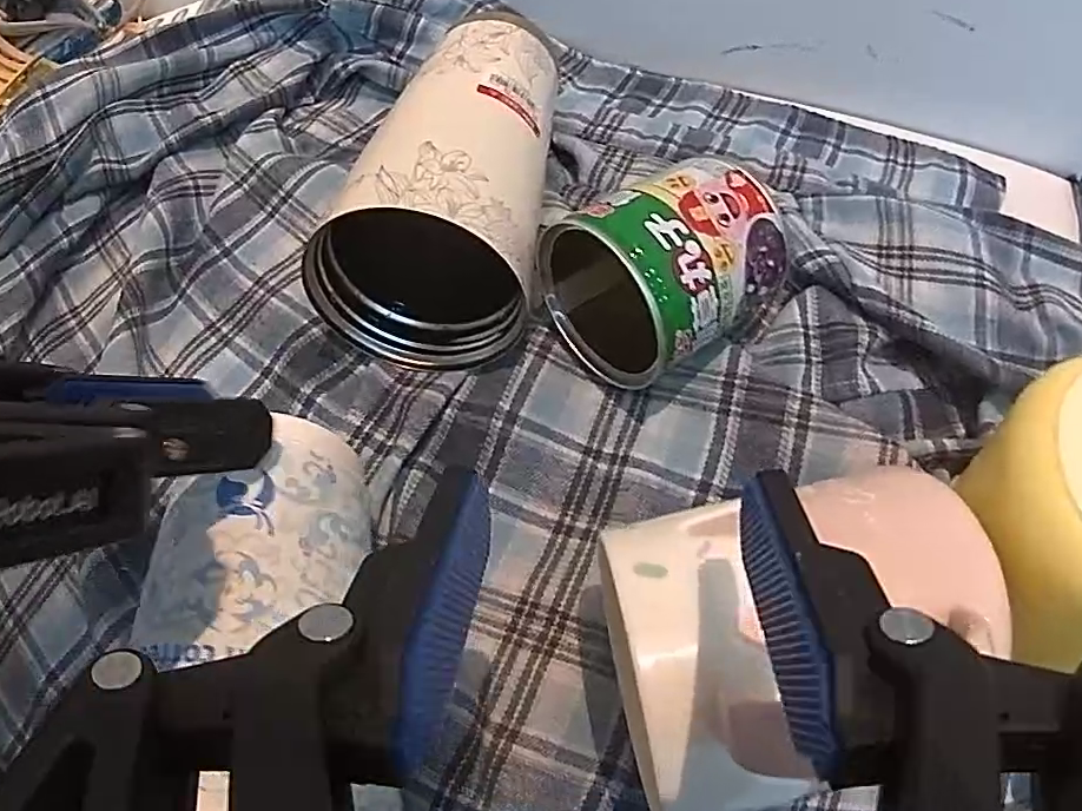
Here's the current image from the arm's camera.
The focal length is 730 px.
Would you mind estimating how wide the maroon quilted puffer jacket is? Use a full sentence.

The camera can't see the maroon quilted puffer jacket from here.

I'd like the distance from the camera to the plaid blue shirt at (612, 444). Use a full sentence.

The depth of the plaid blue shirt at (612, 444) is 26.3 cm.

What length does the open green can have? Use a full sentence.

Physically, the open green can is about 9.7 cm in length.

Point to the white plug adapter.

I don't see any white plug adapter in this image.

